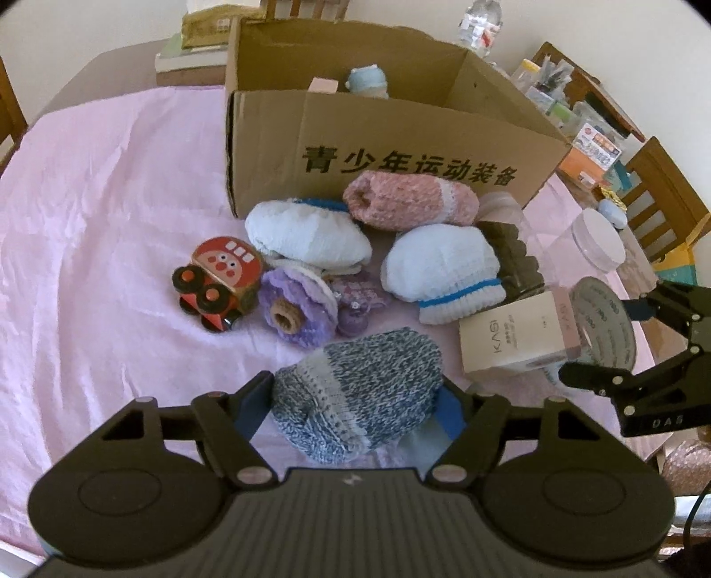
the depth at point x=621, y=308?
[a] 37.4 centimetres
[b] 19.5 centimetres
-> b
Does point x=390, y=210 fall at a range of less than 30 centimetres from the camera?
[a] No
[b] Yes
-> b
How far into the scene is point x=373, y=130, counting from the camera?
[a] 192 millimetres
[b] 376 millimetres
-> a
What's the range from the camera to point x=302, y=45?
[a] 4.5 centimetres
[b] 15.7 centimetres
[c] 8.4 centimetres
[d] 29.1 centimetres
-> d
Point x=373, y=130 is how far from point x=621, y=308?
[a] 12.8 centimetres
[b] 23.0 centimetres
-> b
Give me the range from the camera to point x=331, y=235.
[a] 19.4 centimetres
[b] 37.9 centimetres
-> a
